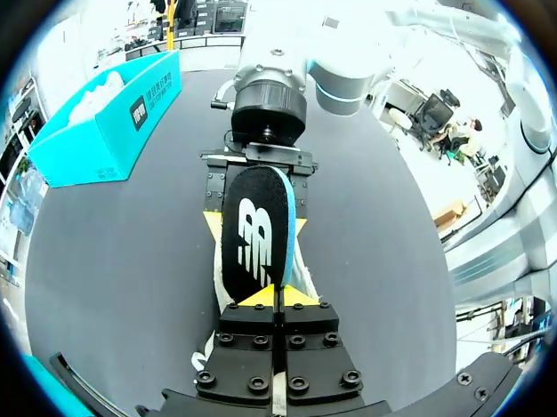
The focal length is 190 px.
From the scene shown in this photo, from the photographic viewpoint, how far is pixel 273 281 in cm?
11.0

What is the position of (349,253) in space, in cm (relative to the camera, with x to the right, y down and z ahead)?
(10.6, 6.7, 26.2)

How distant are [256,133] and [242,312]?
158mm

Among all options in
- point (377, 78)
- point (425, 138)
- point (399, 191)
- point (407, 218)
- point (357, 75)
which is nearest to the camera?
point (357, 75)

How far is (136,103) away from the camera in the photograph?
0.744 ft

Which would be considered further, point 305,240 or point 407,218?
point 407,218

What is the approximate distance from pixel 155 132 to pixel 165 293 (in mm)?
329

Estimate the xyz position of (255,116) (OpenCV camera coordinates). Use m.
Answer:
(-0.019, -0.076, 0.142)

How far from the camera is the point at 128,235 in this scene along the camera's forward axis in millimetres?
207

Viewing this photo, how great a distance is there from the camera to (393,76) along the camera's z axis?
193.5 cm

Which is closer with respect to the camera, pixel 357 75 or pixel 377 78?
pixel 357 75

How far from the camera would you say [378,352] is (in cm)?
18.4

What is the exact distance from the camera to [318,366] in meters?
0.048

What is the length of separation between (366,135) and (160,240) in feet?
1.747

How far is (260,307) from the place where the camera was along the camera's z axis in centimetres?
8.3

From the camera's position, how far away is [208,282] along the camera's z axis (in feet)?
0.672

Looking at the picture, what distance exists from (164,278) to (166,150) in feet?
0.762

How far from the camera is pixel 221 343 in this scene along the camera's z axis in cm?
6.0

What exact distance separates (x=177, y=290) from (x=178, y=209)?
0.377ft

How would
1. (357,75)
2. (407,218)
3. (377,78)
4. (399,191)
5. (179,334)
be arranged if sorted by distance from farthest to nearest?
(399,191) → (407,218) → (377,78) → (357,75) → (179,334)

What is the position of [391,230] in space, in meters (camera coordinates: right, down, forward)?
(0.208, 0.040, 0.302)

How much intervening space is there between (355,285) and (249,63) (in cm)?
32.1

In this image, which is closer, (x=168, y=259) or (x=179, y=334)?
(x=179, y=334)
